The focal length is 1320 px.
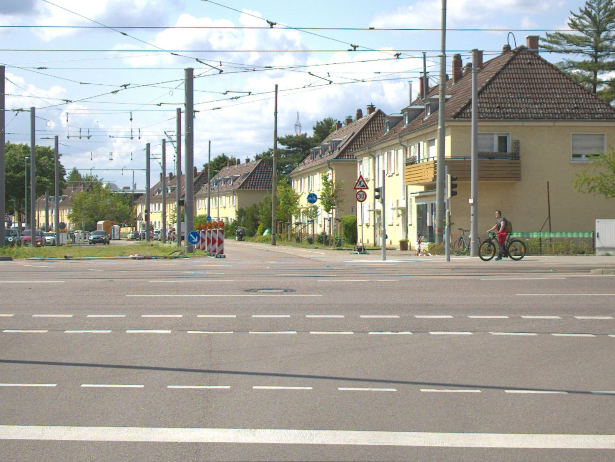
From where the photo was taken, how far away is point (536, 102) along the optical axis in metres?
63.9

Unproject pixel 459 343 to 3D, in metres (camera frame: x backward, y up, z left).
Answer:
(-14.54, -1.23, -1.68)

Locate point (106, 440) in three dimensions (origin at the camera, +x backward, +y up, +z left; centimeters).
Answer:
(-868, -137, 133)

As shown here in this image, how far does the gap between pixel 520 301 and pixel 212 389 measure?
9.25 metres

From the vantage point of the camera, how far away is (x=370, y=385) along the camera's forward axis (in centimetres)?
1134

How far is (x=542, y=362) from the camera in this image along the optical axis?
13181 millimetres

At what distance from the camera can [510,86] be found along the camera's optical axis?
212 ft

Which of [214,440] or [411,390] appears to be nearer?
[214,440]

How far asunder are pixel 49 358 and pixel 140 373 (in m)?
1.41

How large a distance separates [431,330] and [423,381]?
4.04m

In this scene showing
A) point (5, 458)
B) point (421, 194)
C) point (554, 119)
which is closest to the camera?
point (5, 458)

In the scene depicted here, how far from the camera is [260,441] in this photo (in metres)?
8.65

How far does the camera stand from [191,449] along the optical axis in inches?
326

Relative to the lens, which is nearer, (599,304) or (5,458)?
(5,458)

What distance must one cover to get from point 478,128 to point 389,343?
162ft

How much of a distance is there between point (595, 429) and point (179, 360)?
467cm

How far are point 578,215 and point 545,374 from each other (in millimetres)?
52499

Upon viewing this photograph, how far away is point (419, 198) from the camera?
72852 millimetres

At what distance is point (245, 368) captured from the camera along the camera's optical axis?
1224 centimetres

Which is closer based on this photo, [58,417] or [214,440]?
[214,440]

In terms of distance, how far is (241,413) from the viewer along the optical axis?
9784mm

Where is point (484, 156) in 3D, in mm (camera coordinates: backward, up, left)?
(-53288, 2996, -7167)

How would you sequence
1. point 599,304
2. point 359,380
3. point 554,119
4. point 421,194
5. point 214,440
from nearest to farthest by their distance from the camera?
point 214,440
point 359,380
point 599,304
point 554,119
point 421,194
